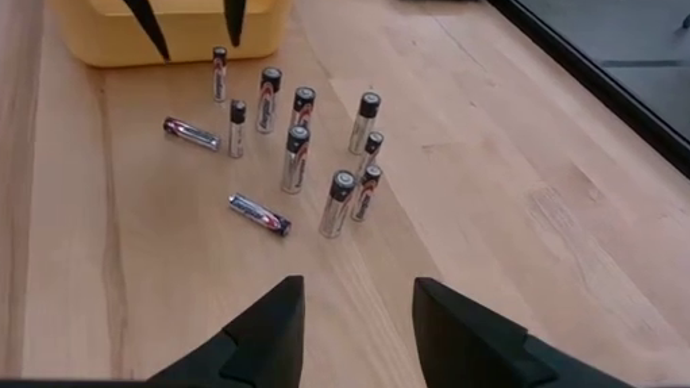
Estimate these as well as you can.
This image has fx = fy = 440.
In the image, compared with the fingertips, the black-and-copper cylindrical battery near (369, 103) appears higher.
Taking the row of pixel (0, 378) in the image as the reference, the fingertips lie above it.
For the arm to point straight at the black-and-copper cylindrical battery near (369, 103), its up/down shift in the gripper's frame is 2.1cm up.
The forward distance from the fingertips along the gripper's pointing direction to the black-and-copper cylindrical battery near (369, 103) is 21.8cm.
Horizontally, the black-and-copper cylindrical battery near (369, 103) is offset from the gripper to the right.
